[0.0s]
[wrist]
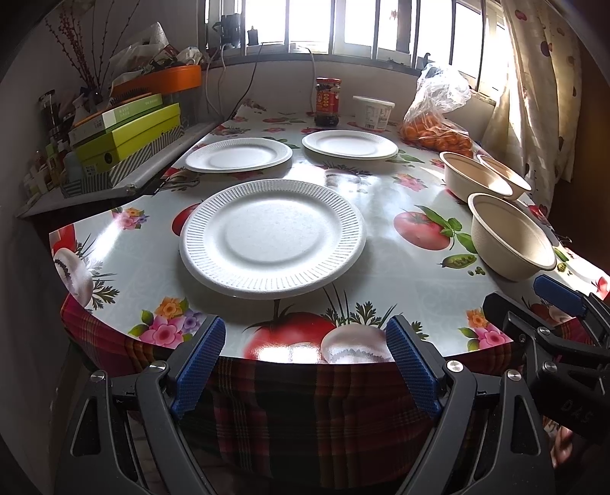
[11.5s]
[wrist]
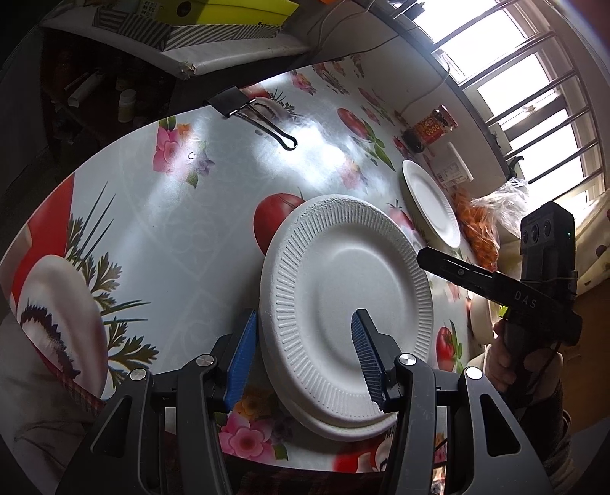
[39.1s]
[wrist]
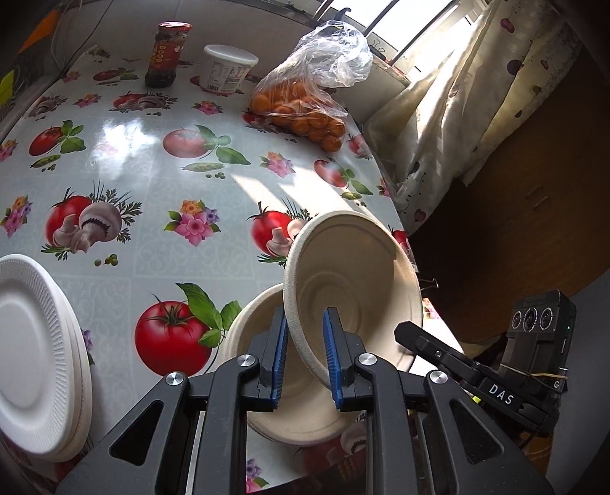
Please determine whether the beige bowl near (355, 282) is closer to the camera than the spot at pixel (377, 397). no
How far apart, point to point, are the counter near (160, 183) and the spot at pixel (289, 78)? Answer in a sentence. A string stretched from the counter near (160, 183) to the spot at pixel (289, 78) would measure 30.5 cm.
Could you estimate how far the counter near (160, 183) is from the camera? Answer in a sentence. The range from the camera to the counter near (160, 183) is 22.5 cm.
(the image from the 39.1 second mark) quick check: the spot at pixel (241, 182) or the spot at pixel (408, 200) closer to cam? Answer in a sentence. Of the spot at pixel (241, 182) and the spot at pixel (408, 200), nearest the camera position is the spot at pixel (241, 182).
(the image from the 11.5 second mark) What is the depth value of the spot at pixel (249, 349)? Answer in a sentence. The distance between the camera and the spot at pixel (249, 349) comes out to 9.9 cm.
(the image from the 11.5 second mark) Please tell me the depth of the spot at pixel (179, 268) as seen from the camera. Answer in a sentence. The estimated depth of the spot at pixel (179, 268) from the camera is 11.1 cm.
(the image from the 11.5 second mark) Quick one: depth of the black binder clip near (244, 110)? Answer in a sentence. The scene depth at the black binder clip near (244, 110) is 19.0 cm.
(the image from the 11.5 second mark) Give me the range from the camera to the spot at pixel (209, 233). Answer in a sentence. Seen from the camera, the spot at pixel (209, 233) lies at a depth of 13.1 cm.
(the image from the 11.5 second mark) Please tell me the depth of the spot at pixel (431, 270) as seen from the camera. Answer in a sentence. Along the camera's viewing axis, the spot at pixel (431, 270) is 17.1 cm out.
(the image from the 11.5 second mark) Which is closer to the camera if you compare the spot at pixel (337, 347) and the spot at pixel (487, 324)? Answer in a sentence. Checking the spot at pixel (337, 347) against the spot at pixel (487, 324), the one with less depth is the spot at pixel (337, 347).
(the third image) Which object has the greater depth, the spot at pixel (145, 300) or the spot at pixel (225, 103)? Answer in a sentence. Between the spot at pixel (225, 103) and the spot at pixel (145, 300), the one that lies farther from the camera is the spot at pixel (225, 103).
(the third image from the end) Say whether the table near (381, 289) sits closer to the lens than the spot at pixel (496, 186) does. yes
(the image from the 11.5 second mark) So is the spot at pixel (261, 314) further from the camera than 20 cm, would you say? no
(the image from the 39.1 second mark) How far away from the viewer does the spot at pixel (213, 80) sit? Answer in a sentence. The spot at pixel (213, 80) sits 33.9 cm from the camera.
